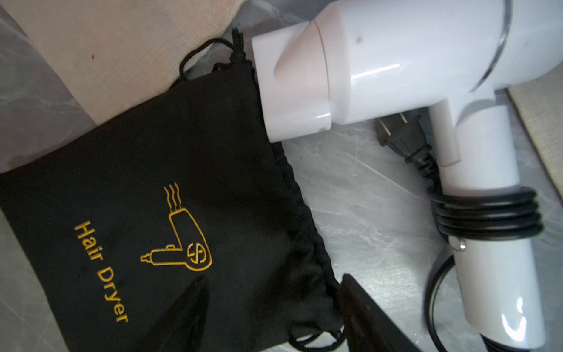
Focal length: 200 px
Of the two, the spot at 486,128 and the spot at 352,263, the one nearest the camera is the spot at 486,128.
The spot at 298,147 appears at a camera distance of 164 mm.
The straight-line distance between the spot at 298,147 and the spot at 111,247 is 179 mm.
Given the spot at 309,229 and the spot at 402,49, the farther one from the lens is the spot at 309,229.
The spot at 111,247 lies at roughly 169 mm from the camera.
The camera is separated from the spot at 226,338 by 167 mm.
